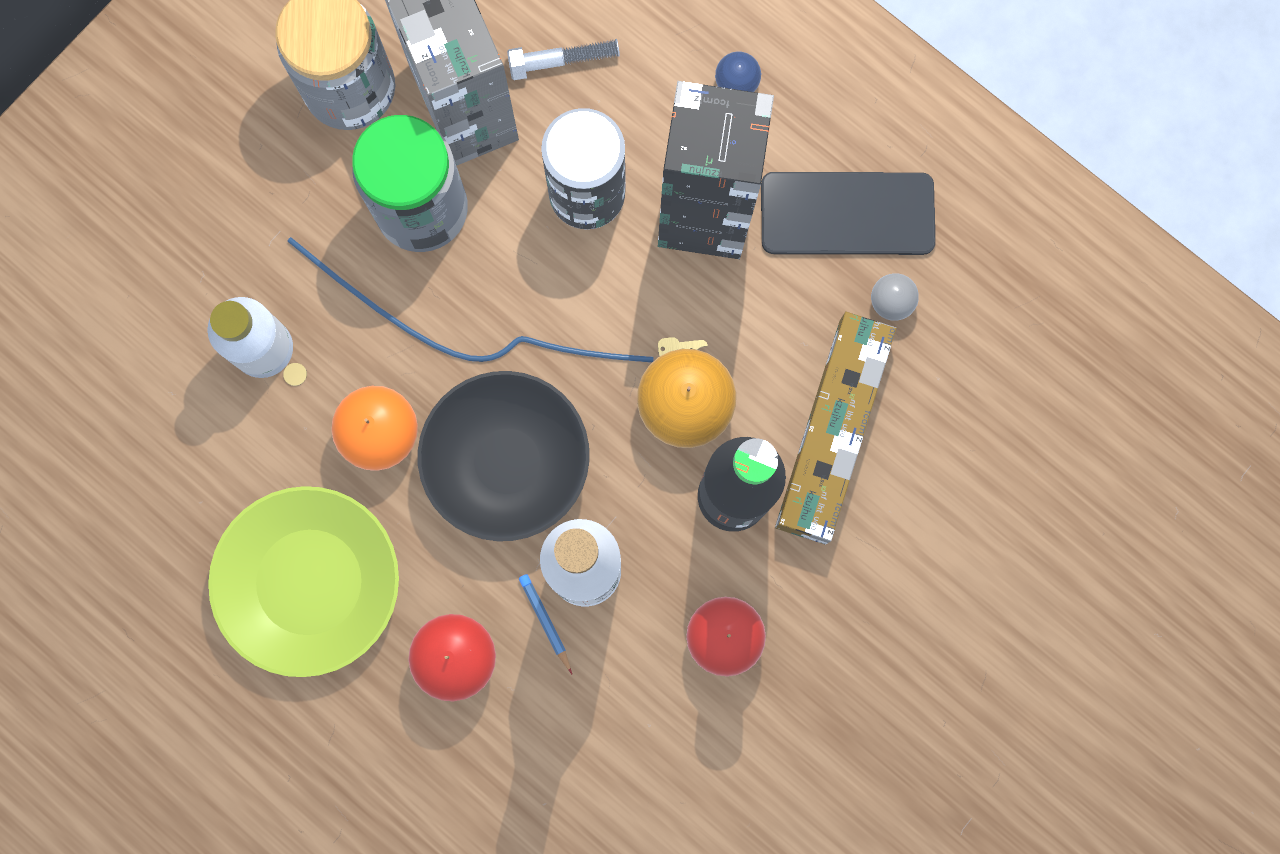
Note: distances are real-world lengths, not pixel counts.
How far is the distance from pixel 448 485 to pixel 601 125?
0.320 meters

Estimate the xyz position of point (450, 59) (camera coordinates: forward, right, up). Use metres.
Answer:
(1.146, -0.144, 0.280)

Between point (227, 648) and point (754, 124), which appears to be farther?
point (227, 648)

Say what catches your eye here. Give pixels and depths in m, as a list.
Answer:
- key (677, 345): 1.282 m

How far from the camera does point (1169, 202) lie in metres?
2.102

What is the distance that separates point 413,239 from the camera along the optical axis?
1.252 m

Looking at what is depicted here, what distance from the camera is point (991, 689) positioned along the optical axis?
1244 mm

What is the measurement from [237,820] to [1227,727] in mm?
814

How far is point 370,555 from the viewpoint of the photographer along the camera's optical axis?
4.087ft

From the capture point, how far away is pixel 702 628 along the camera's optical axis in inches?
47.12

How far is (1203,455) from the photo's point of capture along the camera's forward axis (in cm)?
127.5

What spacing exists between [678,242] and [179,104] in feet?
1.490

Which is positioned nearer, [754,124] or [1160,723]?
[754,124]

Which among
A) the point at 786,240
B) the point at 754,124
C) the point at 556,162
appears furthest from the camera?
the point at 786,240

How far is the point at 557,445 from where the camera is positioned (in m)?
1.263

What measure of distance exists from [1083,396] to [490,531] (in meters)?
0.515

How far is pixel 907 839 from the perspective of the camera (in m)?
1.225

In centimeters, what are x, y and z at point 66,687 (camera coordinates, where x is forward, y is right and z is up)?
(123.8, -47.1, -21.4)
